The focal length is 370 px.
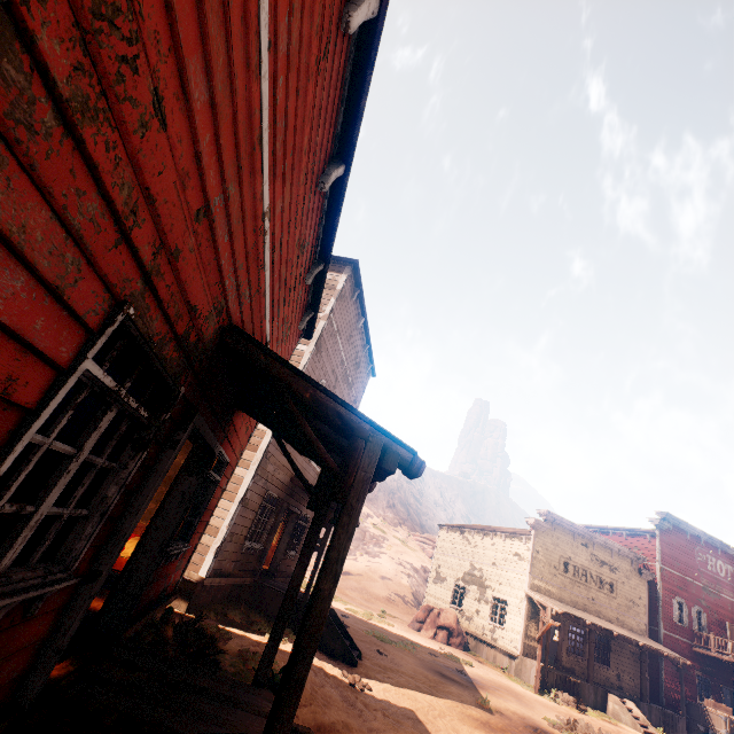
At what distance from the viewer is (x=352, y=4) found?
3.24 m

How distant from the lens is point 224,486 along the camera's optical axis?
748 cm

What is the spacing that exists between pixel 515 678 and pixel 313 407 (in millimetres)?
22856

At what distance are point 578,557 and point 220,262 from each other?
2816 cm

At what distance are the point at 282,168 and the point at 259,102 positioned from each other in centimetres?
92

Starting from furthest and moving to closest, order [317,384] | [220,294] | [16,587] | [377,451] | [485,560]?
[485,560] > [317,384] > [377,451] > [220,294] > [16,587]

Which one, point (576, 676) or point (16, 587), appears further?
point (576, 676)

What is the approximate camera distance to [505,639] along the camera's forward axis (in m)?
20.9

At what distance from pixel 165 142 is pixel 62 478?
192cm

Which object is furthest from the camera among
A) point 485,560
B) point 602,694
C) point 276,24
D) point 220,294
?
point 485,560

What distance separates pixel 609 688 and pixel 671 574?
35.1 feet

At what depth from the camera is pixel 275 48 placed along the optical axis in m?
2.36

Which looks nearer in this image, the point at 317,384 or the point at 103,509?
the point at 103,509

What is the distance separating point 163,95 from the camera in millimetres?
1622

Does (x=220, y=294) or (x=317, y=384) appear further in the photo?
(x=317, y=384)

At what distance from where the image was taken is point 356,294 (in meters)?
13.8

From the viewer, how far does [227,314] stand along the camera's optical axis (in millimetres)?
3557

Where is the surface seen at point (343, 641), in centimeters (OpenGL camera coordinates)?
(-67, -778, -1040)

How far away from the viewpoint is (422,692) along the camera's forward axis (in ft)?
33.5

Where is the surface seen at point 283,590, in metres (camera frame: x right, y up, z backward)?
(-2.54, -6.81, -11.21)

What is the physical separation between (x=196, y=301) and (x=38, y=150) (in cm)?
158

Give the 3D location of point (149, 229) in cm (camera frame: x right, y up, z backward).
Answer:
(-112, 71, -190)

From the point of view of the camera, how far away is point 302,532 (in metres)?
15.0
